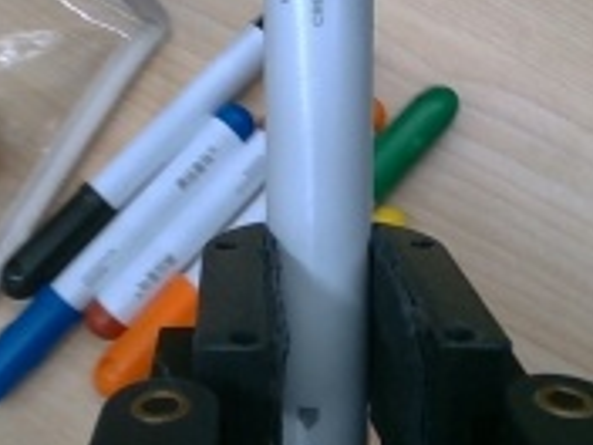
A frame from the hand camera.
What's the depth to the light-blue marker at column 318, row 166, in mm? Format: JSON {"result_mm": 103}
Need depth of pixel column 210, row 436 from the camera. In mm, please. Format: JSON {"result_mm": 68}
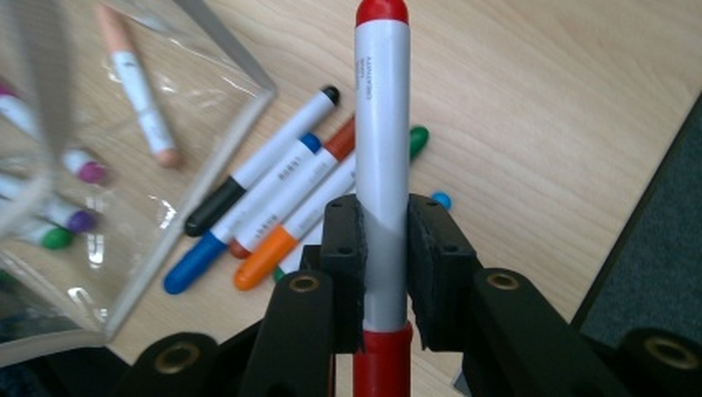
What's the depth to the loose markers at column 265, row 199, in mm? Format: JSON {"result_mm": 229}
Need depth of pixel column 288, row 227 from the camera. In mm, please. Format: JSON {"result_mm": 225}
